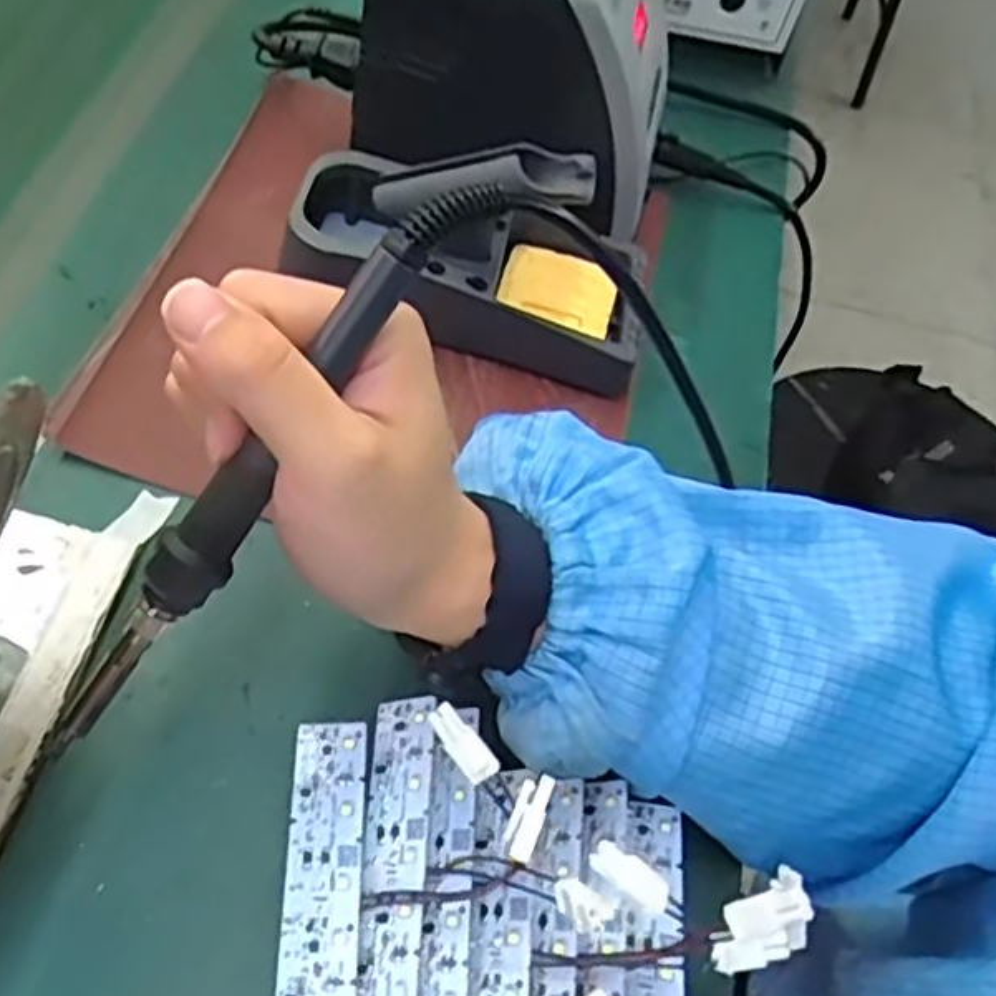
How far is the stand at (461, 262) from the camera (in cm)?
43.4
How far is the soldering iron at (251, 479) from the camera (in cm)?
26.0
